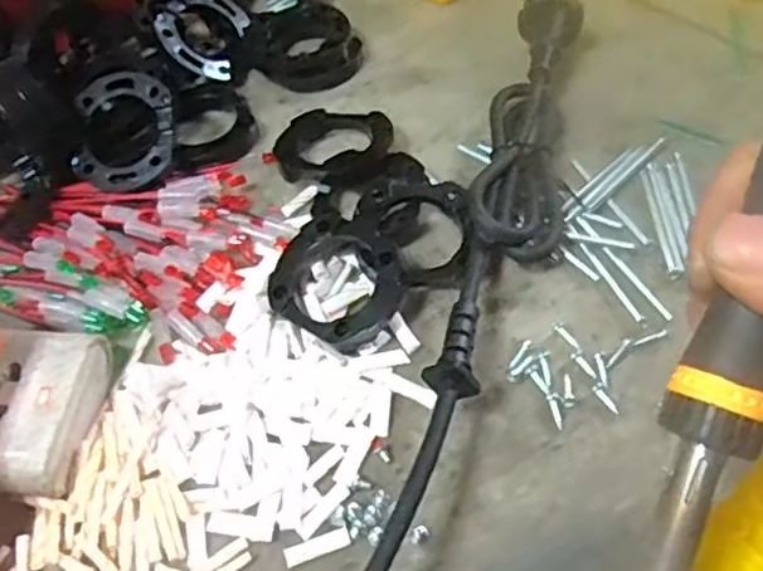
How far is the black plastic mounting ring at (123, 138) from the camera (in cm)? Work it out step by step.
Endpoints: (123, 70), (123, 192)
Real span ≈ 5.9 cm
Span in the image = 192 − 70 = 122 px
Focal length ≈ 750 px
Depth = focal length × real span ÷ span in the image = 750 × 5.9 ÷ 122 = 36.3 cm
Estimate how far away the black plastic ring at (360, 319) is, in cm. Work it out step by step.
Endpoints: (285, 249), (395, 313)
Real span ≈ 5.4 cm
Span in the image = √((395 − 285)² + (313 − 249)²) = 127 px
Depth = focal length × real span ÷ span in the image = 750 × 5.4 ÷ 127 = 31.9 cm
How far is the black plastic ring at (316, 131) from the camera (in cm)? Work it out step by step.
Endpoints: (274, 144), (388, 150)
Real span ≈ 5.6 cm
Span in the image = √((388 − 274)² + (150 − 144)²) = 114 px
Depth = focal length × real span ÷ span in the image = 750 × 5.6 ÷ 114 = 36.8 cm
